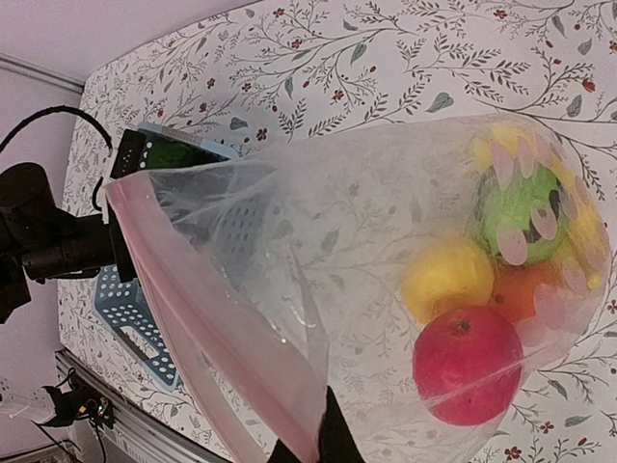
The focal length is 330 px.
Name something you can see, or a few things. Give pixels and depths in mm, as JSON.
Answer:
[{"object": "bag", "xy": [338, 231], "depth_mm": 333}]

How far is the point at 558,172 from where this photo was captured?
235 millimetres

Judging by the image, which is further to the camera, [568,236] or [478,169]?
[478,169]

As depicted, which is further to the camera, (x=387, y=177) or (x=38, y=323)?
(x=38, y=323)

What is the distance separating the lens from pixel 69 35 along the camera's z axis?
0.47 meters

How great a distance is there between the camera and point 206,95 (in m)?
0.45

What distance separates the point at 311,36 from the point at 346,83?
94 mm

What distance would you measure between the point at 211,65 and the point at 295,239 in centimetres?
31.7

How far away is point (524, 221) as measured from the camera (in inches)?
9.60

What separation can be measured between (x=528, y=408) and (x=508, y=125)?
28.3 centimetres

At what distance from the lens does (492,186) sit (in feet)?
0.88

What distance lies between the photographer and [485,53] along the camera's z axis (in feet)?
0.93

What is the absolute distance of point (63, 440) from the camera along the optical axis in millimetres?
636

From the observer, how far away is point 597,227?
0.21 meters

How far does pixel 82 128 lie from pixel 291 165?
62.8cm

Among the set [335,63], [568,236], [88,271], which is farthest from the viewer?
[335,63]

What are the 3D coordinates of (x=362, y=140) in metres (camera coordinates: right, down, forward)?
(0.055, -0.094, 0.333)

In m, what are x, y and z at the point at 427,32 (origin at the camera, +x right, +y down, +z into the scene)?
(0.134, -0.225, 0.312)
